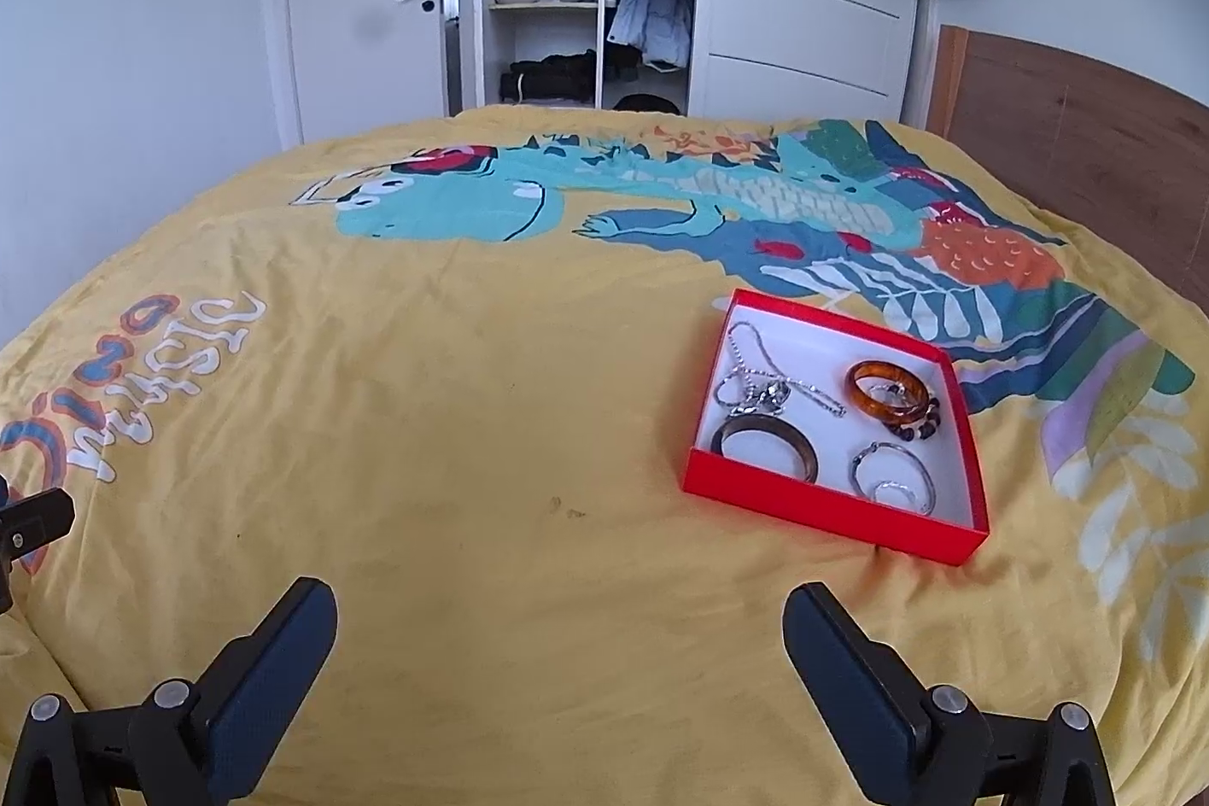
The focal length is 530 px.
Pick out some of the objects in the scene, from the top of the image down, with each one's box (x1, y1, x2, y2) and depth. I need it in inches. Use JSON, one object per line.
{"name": "red box", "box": [681, 290, 990, 565], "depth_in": 16.5}
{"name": "silver chain necklace", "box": [713, 320, 846, 418], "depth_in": 14.8}
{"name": "dark brown bangle", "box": [845, 360, 932, 426], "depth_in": 14.4}
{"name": "dark brown bangle", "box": [710, 412, 819, 483], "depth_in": 13.8}

